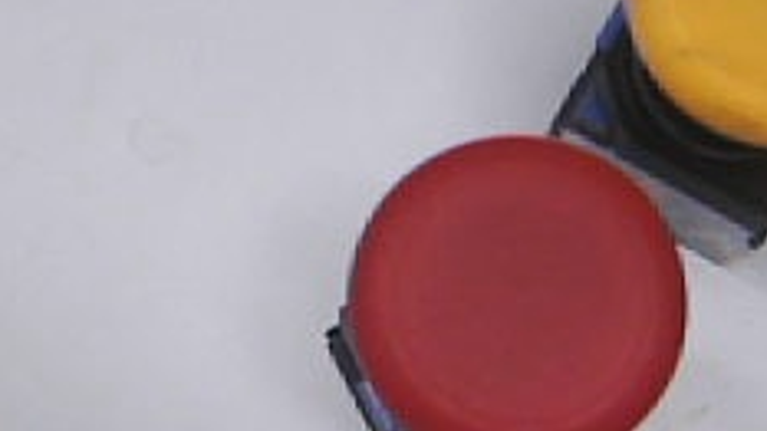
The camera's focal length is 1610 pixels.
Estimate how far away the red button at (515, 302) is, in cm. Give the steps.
Actual size ≈ 3.7 cm
Edges: (350, 302), (683, 302)
Apparent size = 683 − 350 = 333 px
Depth = focal length × actual size ÷ apparent size = 1610 × 3.7 ÷ 333 = 17.9 cm
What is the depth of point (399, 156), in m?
0.256
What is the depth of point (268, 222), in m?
0.252
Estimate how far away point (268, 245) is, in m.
0.252
